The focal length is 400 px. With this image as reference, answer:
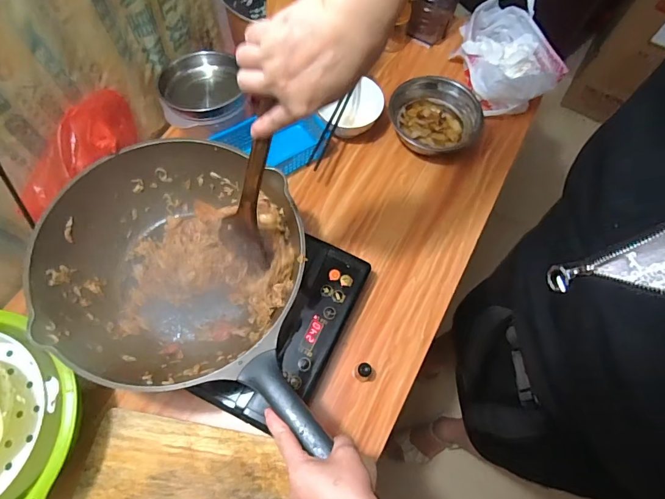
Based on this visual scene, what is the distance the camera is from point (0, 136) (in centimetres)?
50.3

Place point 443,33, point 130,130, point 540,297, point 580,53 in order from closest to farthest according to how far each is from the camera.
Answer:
point 540,297, point 130,130, point 443,33, point 580,53

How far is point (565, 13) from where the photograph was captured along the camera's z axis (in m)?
1.618

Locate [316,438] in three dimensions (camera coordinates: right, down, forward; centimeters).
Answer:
(-1.6, 18.9, 39.9)

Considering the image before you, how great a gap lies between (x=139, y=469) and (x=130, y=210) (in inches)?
13.80

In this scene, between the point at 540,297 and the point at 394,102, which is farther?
the point at 394,102

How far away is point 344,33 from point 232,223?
11.01 inches

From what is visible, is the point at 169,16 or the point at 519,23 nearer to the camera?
the point at 169,16

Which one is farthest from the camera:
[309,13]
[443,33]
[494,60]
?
[443,33]

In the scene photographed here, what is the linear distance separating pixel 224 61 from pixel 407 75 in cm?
37.7

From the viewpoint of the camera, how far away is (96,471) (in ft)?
1.702

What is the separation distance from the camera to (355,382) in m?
0.592

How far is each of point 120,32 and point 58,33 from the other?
0.304 ft

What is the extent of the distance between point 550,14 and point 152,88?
65.27 inches

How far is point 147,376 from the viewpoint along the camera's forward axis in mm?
467

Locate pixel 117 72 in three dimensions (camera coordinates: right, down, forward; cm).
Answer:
(-32.0, -26.3, 59.6)

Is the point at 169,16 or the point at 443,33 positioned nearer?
the point at 169,16

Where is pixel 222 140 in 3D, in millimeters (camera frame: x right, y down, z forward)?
(-188, -188, 689)

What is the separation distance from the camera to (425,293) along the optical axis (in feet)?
2.130

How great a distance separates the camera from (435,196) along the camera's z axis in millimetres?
716

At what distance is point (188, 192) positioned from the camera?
1.971 ft

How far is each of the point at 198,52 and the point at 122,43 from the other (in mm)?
144

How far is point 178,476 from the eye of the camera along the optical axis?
51.8 centimetres
